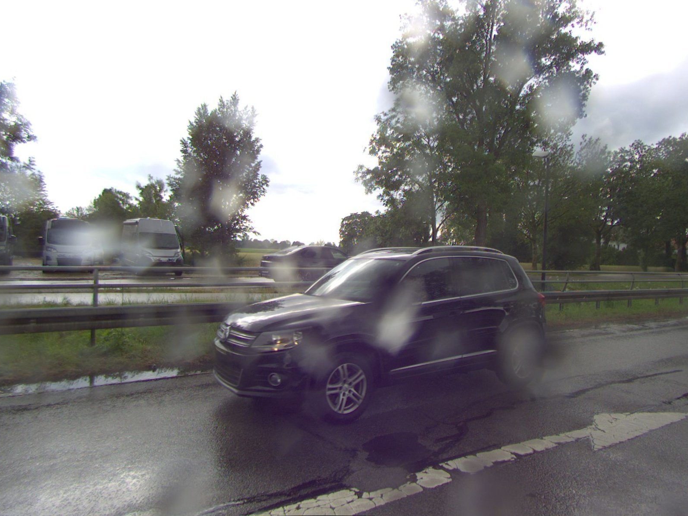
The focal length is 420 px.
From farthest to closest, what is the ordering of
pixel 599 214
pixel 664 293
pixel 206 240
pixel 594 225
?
pixel 594 225, pixel 599 214, pixel 206 240, pixel 664 293

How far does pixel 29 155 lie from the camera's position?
56.3 ft

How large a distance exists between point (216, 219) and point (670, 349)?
2923 cm

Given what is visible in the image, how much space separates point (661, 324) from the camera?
10512 millimetres

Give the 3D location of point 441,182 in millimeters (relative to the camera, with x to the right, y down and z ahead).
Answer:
(6583, -4922, 28936)

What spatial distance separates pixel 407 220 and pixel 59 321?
90.0 ft

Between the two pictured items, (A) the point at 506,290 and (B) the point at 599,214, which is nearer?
(A) the point at 506,290

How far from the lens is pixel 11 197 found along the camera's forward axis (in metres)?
49.2

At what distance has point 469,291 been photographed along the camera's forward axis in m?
4.71

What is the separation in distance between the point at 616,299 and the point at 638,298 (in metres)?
1.45

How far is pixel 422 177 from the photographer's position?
34.2 m

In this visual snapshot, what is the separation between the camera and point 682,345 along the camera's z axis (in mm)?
8097

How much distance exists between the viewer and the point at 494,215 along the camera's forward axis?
1499 inches

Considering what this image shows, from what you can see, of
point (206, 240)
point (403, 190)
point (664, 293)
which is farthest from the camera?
point (206, 240)

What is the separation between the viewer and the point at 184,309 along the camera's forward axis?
21.4 feet

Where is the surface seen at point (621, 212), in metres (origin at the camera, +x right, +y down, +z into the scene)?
(28.73, -4.57, 45.12)

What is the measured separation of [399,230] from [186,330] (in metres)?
26.4

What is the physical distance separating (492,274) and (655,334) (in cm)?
592

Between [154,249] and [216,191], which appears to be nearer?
[154,249]

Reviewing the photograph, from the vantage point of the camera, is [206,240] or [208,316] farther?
[206,240]

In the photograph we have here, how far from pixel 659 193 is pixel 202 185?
125ft

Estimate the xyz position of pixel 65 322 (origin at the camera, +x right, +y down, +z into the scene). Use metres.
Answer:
(-3.78, 0.84, 5.59)

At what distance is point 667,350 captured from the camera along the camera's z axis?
293 inches
